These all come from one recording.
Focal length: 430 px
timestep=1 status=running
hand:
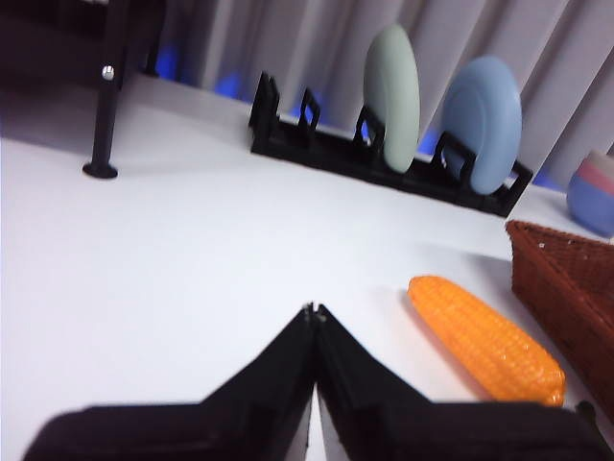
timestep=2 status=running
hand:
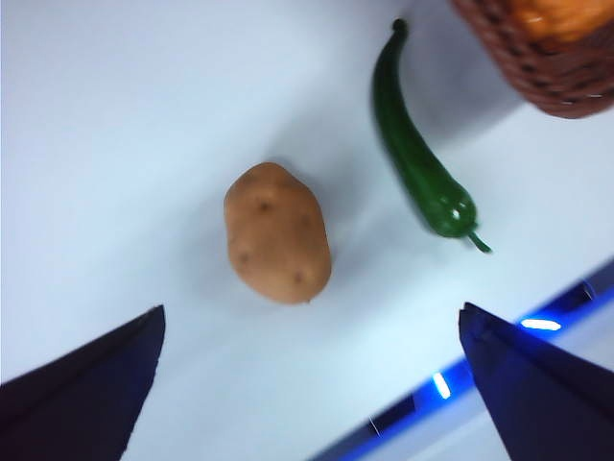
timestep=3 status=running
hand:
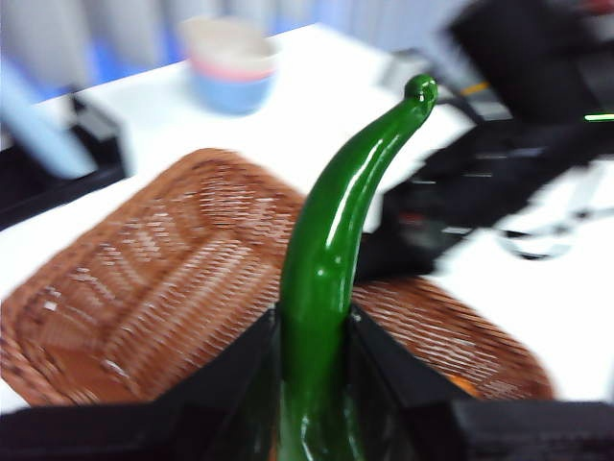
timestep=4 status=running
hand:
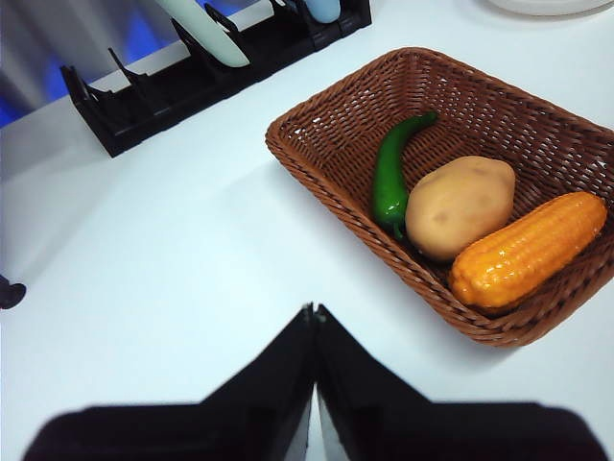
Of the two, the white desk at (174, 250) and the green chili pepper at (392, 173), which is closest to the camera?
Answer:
The green chili pepper.
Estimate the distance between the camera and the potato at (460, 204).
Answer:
0.301 meters.
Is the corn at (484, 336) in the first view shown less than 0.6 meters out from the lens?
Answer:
Yep.
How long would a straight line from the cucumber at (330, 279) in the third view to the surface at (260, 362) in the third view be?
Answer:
0.030 meters.
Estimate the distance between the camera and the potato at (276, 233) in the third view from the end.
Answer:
0.249 meters.
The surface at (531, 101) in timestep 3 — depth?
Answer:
0.231 meters.
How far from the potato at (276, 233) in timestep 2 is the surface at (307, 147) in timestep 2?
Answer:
0.095 meters.
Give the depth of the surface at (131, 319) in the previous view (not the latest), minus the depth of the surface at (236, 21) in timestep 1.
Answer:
-0.296 meters.
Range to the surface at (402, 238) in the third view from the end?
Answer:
0.307 meters.
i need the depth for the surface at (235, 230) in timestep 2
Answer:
0.261 meters.
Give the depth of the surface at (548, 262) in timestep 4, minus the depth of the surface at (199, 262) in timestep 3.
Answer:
-0.154 meters.
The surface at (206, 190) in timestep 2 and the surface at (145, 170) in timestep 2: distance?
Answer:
0.051 meters.
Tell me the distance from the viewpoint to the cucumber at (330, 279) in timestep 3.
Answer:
0.115 meters.
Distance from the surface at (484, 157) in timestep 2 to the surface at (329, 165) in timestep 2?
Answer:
0.108 meters.
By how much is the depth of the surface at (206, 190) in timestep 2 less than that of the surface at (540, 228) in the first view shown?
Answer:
0.119 meters.
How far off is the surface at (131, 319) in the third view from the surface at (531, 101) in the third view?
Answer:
0.348 meters.
